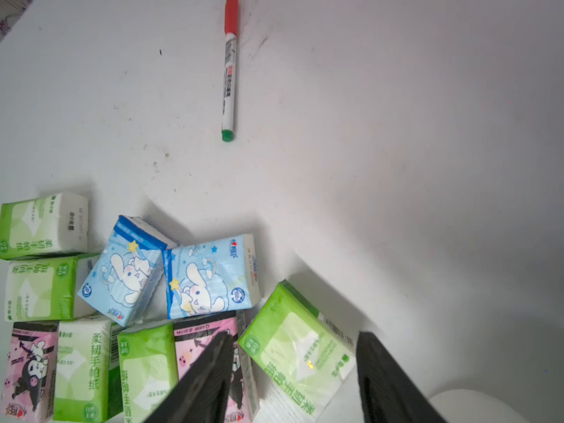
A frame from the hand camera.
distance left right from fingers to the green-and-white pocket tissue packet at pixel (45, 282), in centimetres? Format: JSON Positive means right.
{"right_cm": -22.2}
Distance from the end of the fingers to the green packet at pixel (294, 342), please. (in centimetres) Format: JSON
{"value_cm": 7.7}
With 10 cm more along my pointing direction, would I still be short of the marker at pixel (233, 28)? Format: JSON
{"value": true}
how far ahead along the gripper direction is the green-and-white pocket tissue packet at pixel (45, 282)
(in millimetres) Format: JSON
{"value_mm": 101}
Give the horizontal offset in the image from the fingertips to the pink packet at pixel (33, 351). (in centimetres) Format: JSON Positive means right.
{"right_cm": -22.6}
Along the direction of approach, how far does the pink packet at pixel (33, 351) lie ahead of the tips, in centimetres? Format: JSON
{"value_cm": 7.0}
